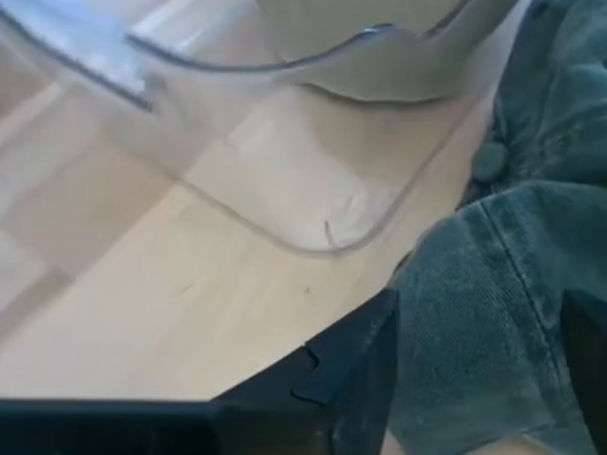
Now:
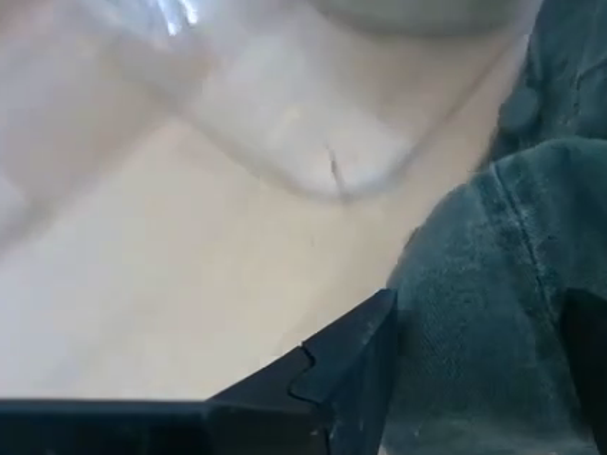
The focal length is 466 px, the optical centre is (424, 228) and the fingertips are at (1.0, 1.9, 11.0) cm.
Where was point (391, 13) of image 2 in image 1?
[369, 87]
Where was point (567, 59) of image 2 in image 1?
[528, 119]
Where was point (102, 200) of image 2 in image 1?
[117, 264]
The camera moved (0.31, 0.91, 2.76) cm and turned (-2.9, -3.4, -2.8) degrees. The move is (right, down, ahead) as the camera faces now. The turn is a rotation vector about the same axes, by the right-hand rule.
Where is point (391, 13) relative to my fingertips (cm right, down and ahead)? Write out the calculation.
Match in image 1: (369, 87)
Lens distortion: small
With the camera's turn undone = (369, 87) rotated by (2.9, 3.4, 2.8) degrees = (404, 60)
Parallax in y = 60 - 13 = 47 px
Pixels from centre = 60 - 228 = -168 px
Depth = (focal length * move down - pixels from centre * move ahead) / parallax = (466 * 0.91 - (-168) * 2.76) / 47 = (424.06 - (-463.68)) / 47 = 887.74 / 47 = 18.9 cm
Right of the camera = (x - centre x) * depth / focal length = (391 - 424) * 18.9 / 466 = -1.3 cm
Down from the camera = (y - centre y) * depth / focal length = (13 - 228) * 18.9 / 466 = -8.7 cm
Offset = (right, down, depth) - fingertips = (-1.3, -8.7, 18.9) - (1.0, 1.9, 11.0) = (-2.3, -10.6, 7.9) cm
If I closed now, would that point be between the fingertips? no
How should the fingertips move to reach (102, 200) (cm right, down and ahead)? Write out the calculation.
Match in image 1: (117, 264)
Lens distortion: small
With the camera's turn undone = (117, 264) rotated by (2.9, 3.4, 2.8) degrees = (155, 226)
Parallax in x = 155 - 102 = 53 px
Pixels from centre = 155 - 424 = -269 px
Depth = (focal length * move right - pixels from centre * move ahead) / parallax = (466 * 0.31 - (-269) * 2.76) / 53 = (144.46 - (-742.44)) / 53 = 886.9 / 53 = 16.7 cm
Right of the camera ≈ -11.7 cm
Down from the camera ≈ -1.0 cm
Offset = (right, down, depth) - fingertips = (-11.7, -1.0, 16.7) - (1.0, 1.9, 11.0) = (-12.7, -2.9, 5.7) cm
If I closed now, would that point be between the fingertips? no
